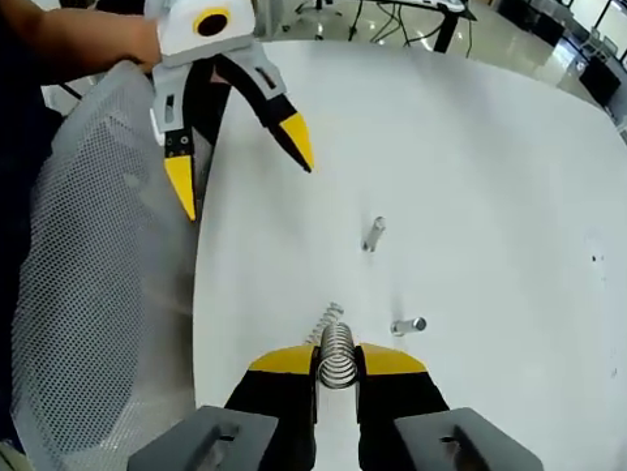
**Guess how far the held spring seen at (339, 352) is from the lens. Report lengths in millimetres.**
110

**Tell me which of pixel (243, 128) and pixel (494, 22) is more distant from the lens.**
pixel (494, 22)

**need distance pixel (472, 121) to the held spring seen at (339, 352)
Report lengths in millimetres.**
433

**Which is the far one, pixel (95, 261) or pixel (472, 121)?**
pixel (472, 121)

**Figure out whether pixel (365, 34) or pixel (361, 99) is nearer the camera.**
pixel (361, 99)

**Range to pixel (396, 78) (millimetres)?**
406

**Q: distance between pixel (95, 261) and pixel (365, 34) (millimetres)?**
2384

